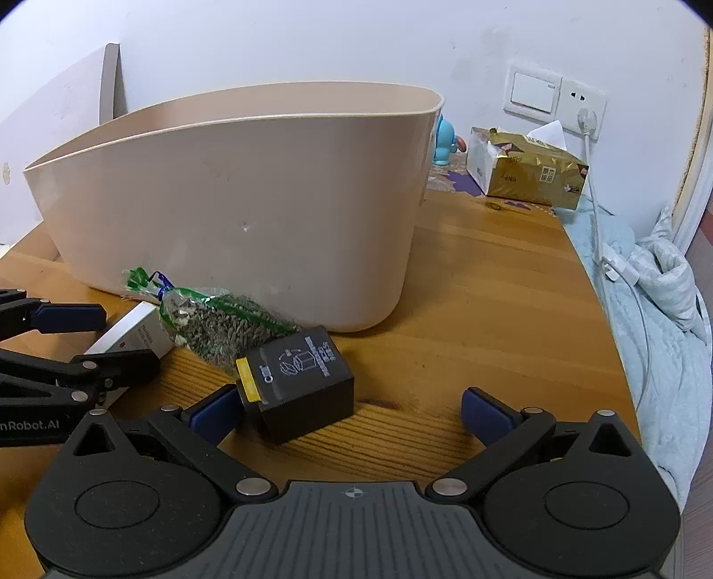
Would the gold tissue pack be cut away before the middle if you cropped the photo bit by bit from its right side?
A. no
B. yes
B
Should the camera swing left or right to bring the gold tissue pack toward the centre of the view?
A. right
B. left
A
